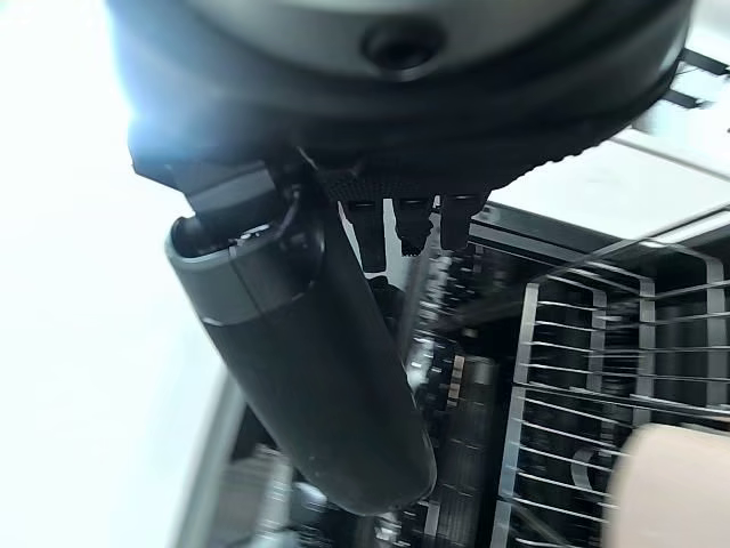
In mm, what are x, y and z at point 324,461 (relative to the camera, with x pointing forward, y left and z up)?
(84, 9, -42)

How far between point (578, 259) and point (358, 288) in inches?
12.05

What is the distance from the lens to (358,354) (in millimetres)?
77

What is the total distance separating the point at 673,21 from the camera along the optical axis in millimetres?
43

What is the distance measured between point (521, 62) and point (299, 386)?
7.0 cm

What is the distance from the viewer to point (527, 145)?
62 millimetres

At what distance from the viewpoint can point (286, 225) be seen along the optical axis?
0.061m

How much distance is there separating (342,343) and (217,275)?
29 mm

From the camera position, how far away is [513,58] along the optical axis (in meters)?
0.049

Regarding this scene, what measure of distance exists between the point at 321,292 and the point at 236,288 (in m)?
0.015

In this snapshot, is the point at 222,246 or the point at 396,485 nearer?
the point at 222,246

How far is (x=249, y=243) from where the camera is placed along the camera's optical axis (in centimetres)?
6.1

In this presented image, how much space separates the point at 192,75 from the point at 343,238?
0.121 ft

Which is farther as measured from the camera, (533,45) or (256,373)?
(256,373)

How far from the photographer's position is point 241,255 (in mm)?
60

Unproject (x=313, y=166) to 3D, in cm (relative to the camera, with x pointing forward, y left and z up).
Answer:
(6.3, 0.9, 2.2)

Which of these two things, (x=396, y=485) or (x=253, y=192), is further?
(x=396, y=485)

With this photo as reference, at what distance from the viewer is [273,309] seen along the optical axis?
0.218ft

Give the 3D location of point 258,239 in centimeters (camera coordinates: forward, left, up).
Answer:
(6.1, 1.8, 0.8)

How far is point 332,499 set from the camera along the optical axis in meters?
0.091
